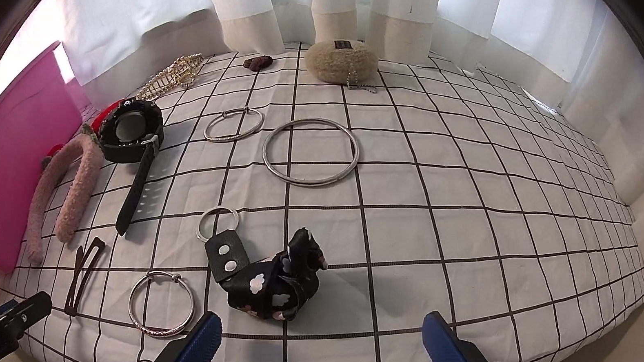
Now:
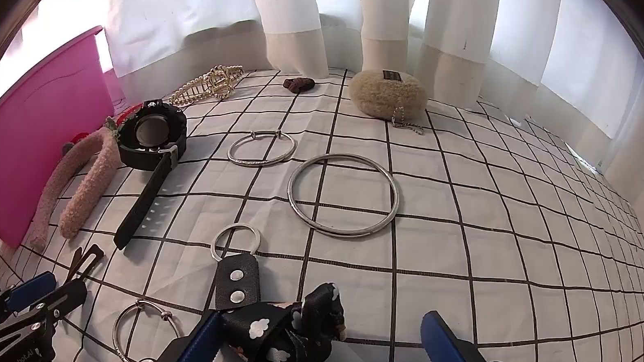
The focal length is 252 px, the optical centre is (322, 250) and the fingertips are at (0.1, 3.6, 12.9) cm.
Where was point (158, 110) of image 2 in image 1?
[134, 107]
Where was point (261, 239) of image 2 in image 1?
[246, 199]
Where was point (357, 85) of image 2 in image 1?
[312, 57]
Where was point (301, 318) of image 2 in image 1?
[290, 262]
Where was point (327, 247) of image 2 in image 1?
[302, 196]
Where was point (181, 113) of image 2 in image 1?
[155, 106]
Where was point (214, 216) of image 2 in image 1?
[203, 188]
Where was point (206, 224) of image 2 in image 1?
[197, 196]
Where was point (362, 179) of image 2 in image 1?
[325, 137]
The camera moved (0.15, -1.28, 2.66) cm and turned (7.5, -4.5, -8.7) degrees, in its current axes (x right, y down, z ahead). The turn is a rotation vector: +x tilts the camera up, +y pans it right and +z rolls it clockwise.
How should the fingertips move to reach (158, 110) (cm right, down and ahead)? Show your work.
In image 1: (134, 107)
Lens distortion: too large to triangulate
Estimated depth ≈ 15.6 cm
Right of the camera ≈ -14.0 cm
Down from the camera ≈ -12.0 cm
Offset = (right, down, depth) - fingertips = (-14.0, -12.0, 15.6) - (0.1, 3.6, 12.9) = (-14.1, -15.6, 2.7) cm
Between the fingers? no
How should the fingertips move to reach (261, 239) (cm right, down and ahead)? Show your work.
In image 1: (246, 199)
Lens distortion: too large to triangulate
Estimated depth ≈ 13.8 cm
Right of the camera = (x - centre x) * depth / focal length = (261 - 322) * 13.8 / 252 = -3.3 cm
Down from the camera = (y - centre y) * depth / focal length = (239 - 250) * 13.8 / 252 = -0.6 cm
Offset = (right, down, depth) - fingertips = (-3.3, -0.6, 13.8) - (0.1, 3.6, 12.9) = (-3.4, -4.2, 0.9) cm
Between the fingers? no
